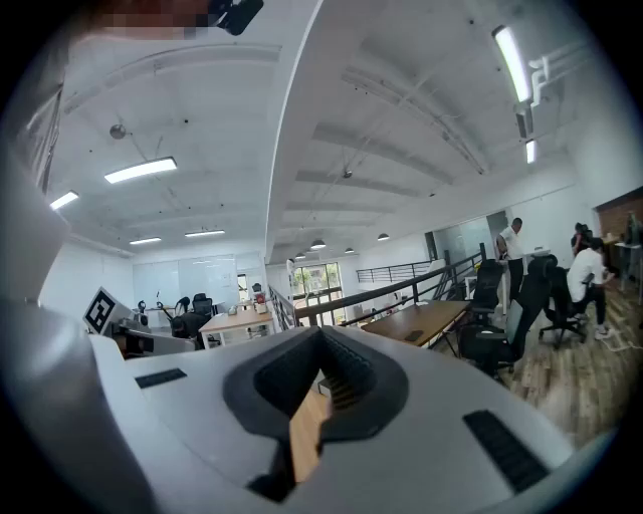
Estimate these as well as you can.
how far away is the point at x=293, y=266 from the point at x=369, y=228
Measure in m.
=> Approx. 6.515 m
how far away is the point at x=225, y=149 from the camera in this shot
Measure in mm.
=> Approx. 2172 mm
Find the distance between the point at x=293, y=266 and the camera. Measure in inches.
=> Approx. 51.6 in
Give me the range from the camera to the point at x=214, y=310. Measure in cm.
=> Approx. 422.0 cm
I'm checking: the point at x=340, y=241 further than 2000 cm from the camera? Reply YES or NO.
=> NO
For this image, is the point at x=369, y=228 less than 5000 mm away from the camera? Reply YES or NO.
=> NO
